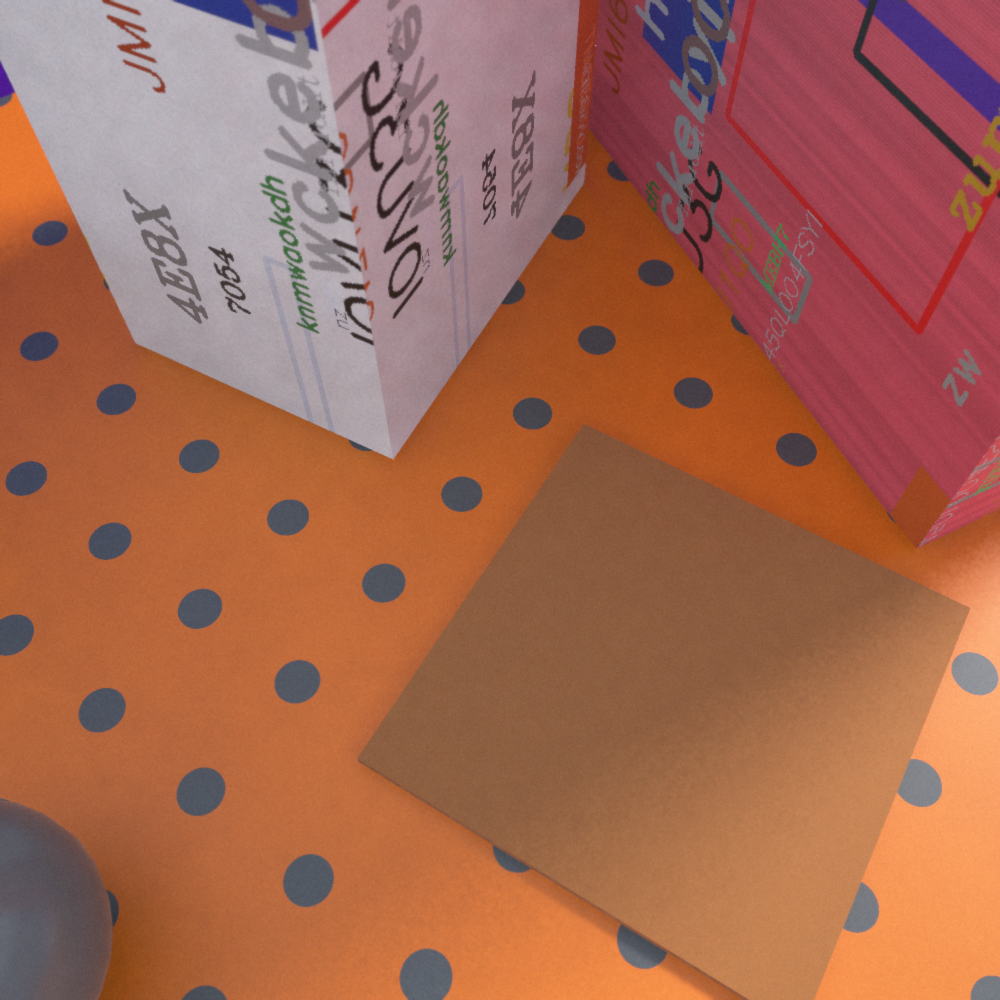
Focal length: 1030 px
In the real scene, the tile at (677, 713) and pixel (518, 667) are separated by 30 millimetres, point to point.
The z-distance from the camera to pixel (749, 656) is 192 millimetres.
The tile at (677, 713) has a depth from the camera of 186 millimetres.
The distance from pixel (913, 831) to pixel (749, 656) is 40 millimetres.
